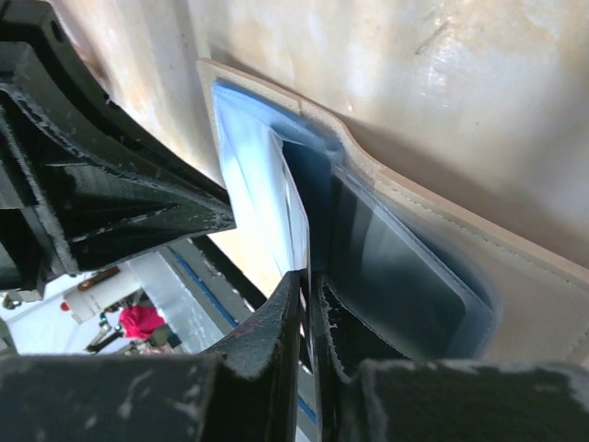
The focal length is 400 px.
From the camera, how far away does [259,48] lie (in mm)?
135

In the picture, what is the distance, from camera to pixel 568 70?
65 mm

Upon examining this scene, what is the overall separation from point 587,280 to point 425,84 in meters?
0.054

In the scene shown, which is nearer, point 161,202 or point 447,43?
point 447,43

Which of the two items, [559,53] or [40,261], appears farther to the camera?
[40,261]

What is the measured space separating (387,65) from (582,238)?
2.26 inches

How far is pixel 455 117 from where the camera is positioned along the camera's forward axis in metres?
0.087

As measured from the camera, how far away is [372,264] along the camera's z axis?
5.22 inches

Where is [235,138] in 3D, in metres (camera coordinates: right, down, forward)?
(-0.024, -0.034, 0.166)

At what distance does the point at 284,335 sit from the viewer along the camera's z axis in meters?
0.089

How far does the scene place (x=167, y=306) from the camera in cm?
71.4

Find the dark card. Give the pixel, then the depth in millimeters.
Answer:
(388, 259), 125 millimeters

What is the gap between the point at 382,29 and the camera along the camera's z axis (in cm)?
9.1

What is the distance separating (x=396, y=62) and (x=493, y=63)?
24 mm

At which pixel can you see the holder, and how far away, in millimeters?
[535, 286], 88 millimeters

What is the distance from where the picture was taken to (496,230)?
90 mm

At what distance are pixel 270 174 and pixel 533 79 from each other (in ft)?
0.341

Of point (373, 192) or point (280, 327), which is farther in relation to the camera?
point (373, 192)

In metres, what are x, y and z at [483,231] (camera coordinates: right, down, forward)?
(0.045, 0.002, 0.091)
